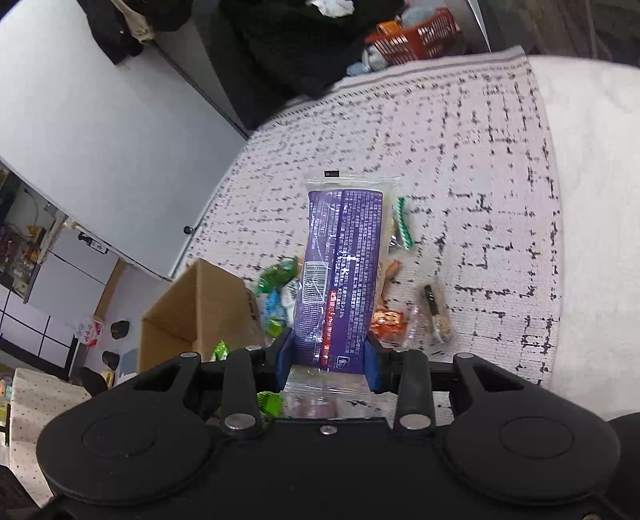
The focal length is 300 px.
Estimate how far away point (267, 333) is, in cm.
32.0
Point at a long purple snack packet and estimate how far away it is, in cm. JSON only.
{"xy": [334, 304], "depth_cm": 13.6}
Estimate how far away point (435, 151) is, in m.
0.321
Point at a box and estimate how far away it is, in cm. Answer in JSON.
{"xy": [207, 307], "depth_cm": 28.8}
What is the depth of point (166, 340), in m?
0.380
